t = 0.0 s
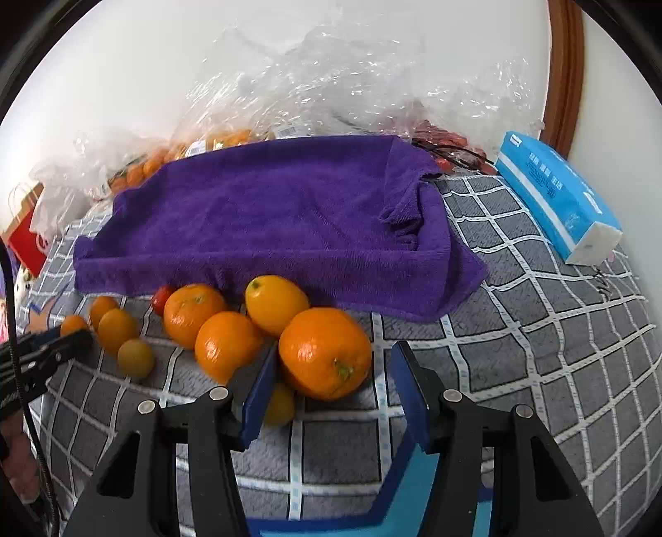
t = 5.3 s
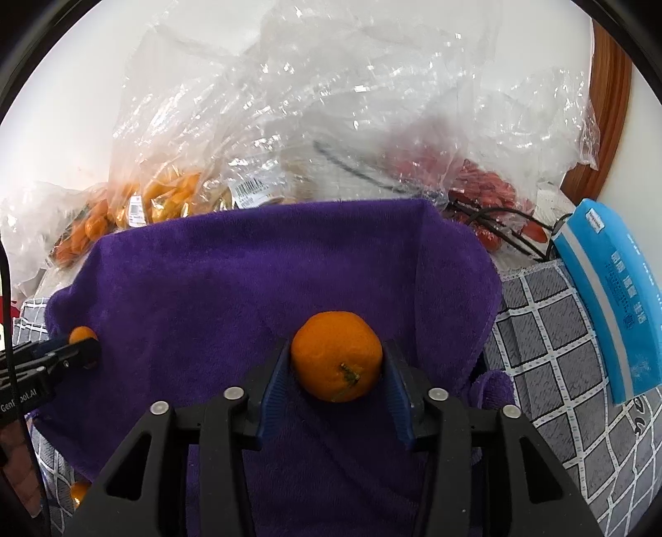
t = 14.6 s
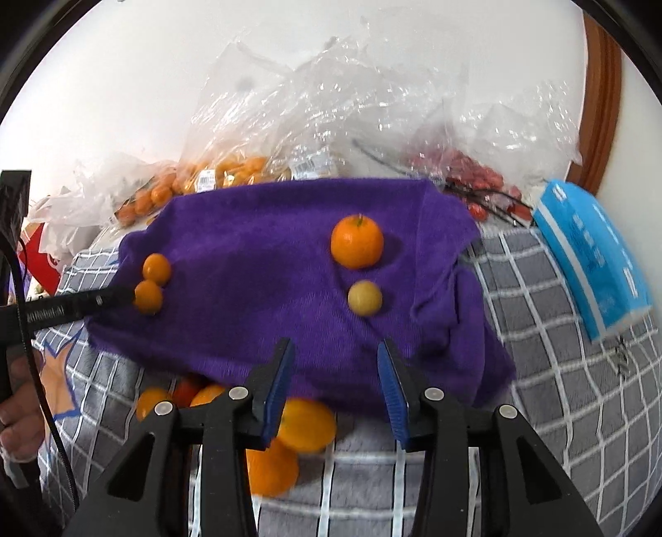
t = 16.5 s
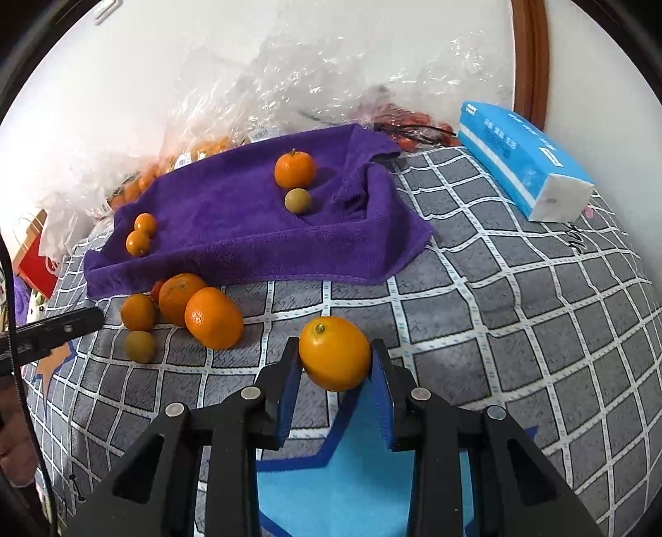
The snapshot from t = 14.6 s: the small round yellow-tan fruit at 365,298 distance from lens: 0.17 m
